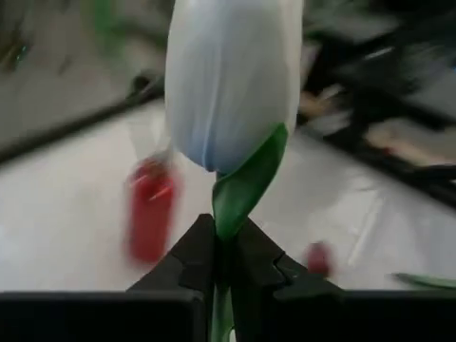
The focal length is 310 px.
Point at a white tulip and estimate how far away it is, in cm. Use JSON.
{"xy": [236, 37], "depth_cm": 8.4}
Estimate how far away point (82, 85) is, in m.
2.510
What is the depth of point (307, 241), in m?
0.450
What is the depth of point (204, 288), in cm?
6.0
